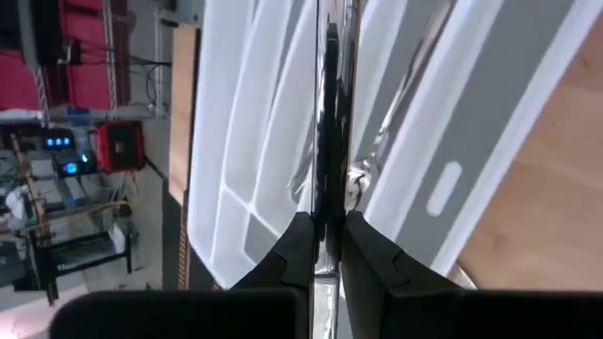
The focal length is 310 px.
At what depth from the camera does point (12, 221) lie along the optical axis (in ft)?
10.009

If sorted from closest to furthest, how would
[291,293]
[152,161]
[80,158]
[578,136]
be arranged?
[291,293]
[578,136]
[152,161]
[80,158]

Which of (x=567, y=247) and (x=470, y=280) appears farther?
(x=470, y=280)

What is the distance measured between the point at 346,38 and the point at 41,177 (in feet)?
13.919

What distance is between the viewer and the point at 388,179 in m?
0.206

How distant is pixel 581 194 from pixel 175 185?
532 mm

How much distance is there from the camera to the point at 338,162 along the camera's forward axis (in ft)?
0.294

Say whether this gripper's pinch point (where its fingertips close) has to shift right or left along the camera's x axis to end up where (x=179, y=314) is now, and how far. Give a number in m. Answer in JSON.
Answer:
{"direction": "left", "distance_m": 0.025}

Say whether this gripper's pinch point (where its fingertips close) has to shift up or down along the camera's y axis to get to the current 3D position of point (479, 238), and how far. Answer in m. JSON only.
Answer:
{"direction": "down", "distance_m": 0.026}

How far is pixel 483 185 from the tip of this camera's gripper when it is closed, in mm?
109

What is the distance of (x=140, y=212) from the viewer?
331.9cm

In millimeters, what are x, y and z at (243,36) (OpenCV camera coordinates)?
(-64, -146, 324)

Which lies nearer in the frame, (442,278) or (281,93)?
(442,278)

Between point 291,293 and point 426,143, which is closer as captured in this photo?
point 291,293

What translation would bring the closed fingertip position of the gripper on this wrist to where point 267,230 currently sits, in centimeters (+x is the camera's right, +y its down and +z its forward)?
(-5.4, 5.0, 25.4)

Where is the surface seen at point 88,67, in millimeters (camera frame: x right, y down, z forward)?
(-1290, -629, 1804)

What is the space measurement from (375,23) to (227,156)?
21.0 centimetres

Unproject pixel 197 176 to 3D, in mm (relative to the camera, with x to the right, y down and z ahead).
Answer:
(-138, 5, 397)

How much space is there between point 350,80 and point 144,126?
3089mm

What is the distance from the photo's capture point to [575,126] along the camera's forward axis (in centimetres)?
16.4

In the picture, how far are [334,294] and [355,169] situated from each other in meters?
0.150

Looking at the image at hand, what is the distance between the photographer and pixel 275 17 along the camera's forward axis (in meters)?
0.290

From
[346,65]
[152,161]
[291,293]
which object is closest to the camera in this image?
[291,293]

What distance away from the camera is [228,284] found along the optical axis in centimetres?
36.4

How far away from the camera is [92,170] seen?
351.4 cm

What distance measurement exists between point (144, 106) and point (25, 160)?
6.596 ft

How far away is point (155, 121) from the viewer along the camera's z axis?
2579 millimetres
